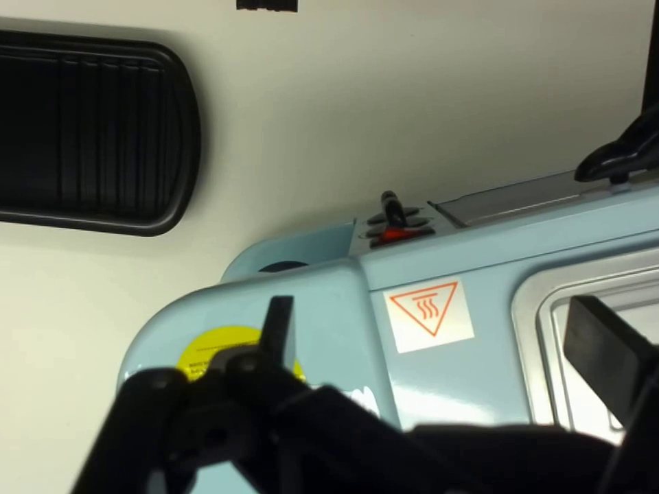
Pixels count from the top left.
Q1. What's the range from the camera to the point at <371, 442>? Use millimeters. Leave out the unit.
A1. 84

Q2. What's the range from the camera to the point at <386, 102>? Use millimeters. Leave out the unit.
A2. 410

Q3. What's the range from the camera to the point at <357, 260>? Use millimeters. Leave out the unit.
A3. 228

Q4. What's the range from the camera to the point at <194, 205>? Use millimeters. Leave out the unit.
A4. 439

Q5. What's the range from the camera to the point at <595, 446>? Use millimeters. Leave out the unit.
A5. 92

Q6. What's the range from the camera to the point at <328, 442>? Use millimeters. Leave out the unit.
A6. 85

